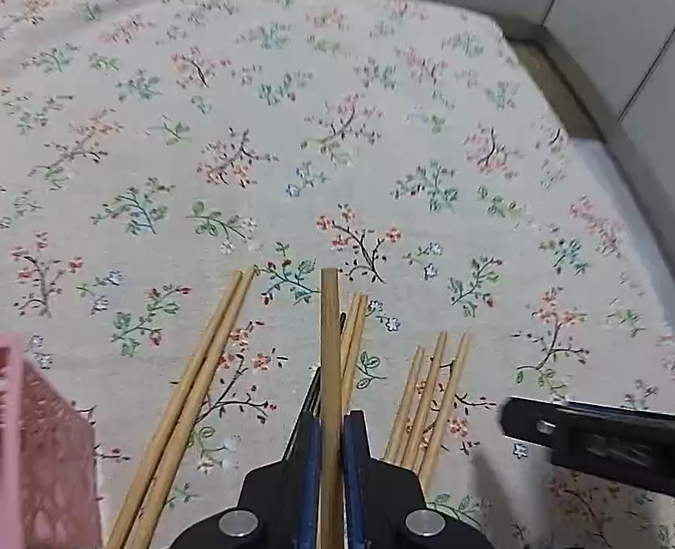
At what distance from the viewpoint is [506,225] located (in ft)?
1.091

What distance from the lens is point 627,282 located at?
0.322 m

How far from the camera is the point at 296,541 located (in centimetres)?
7.5

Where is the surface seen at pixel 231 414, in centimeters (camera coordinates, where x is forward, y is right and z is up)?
(23.8, -5.4, -7.1)

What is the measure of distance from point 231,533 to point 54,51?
460mm

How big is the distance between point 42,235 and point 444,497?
0.944ft

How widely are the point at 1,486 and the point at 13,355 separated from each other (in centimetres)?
11.7

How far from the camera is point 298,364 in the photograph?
258mm

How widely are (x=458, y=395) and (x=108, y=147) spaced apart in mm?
287

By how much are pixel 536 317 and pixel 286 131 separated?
0.712 ft

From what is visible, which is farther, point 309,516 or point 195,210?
point 195,210

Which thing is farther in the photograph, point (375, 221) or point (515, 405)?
point (375, 221)

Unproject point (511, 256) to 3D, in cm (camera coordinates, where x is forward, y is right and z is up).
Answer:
(31.9, 11.9, 1.3)

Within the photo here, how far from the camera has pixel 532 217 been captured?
34.1cm

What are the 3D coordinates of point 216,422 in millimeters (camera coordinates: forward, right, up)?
(235, -61, -75)

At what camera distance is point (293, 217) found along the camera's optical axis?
1.010 feet

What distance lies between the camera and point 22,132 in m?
0.314

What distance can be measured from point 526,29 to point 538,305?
3.514 feet

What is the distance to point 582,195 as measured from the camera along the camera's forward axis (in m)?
0.362

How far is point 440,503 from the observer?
226mm

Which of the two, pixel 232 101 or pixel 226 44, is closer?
pixel 232 101

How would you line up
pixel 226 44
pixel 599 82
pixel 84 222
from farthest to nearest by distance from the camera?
pixel 599 82 → pixel 226 44 → pixel 84 222

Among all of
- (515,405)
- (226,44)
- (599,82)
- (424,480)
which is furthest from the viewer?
(599,82)
